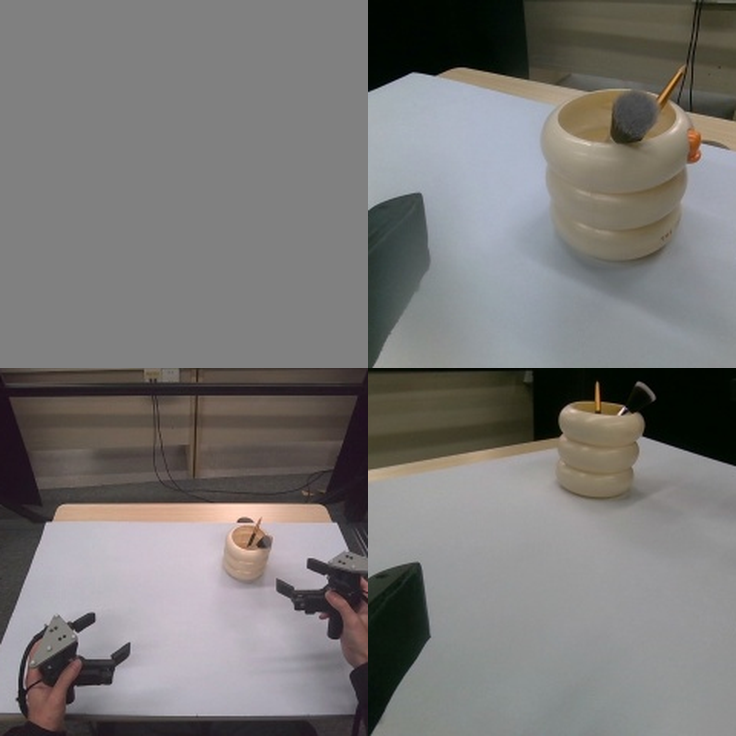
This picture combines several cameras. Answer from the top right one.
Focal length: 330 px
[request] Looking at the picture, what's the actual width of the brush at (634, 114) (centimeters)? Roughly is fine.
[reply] 2 centimeters wide.
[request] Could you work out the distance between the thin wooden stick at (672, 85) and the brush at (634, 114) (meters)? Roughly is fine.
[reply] 0.07 meters
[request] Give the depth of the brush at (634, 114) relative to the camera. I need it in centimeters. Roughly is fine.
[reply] 17 centimeters or so.
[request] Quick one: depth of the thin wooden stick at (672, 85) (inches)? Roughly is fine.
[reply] It's 9 inches away.
